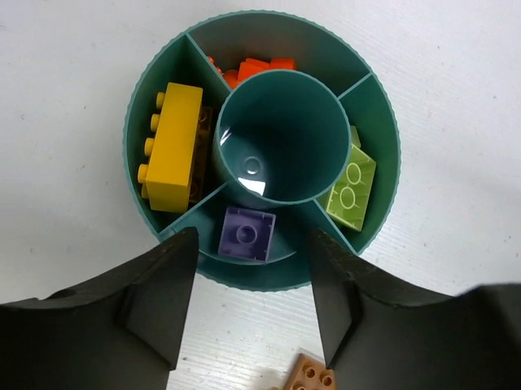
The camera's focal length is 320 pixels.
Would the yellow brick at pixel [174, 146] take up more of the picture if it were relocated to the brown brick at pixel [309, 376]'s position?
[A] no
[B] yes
A

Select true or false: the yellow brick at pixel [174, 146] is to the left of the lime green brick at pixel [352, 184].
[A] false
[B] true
B

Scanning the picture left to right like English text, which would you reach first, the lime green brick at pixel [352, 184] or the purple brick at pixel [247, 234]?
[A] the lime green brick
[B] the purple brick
B

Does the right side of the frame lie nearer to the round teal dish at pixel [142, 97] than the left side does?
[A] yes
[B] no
B

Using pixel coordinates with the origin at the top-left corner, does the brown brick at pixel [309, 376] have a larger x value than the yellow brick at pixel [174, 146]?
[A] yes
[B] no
A

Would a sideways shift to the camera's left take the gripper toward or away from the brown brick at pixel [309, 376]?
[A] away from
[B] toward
A

